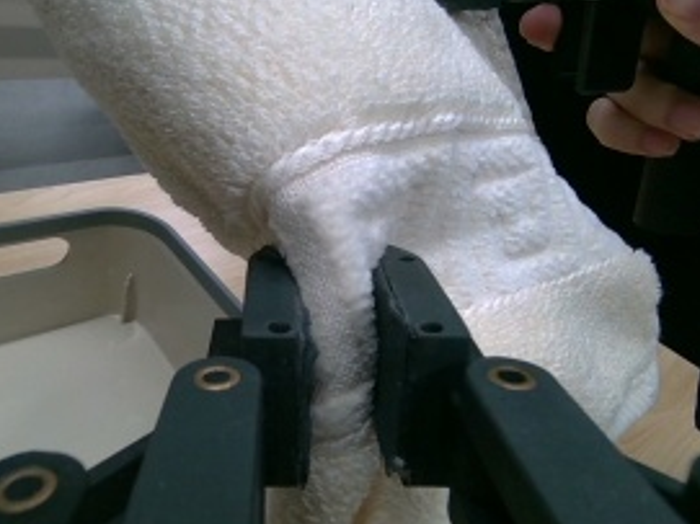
point (x=50, y=218) distance from lens (inches): 13
point (x=634, y=73) distance from lens (inches): 8
point (x=272, y=365) distance from lens (inches): 3
point (x=683, y=210) distance from lens (inches): 9
point (x=533, y=305) distance from lens (inches): 5
point (x=117, y=385) distance from lens (inches): 13
d(point (x=634, y=73), point (x=595, y=280)) (inches): 4
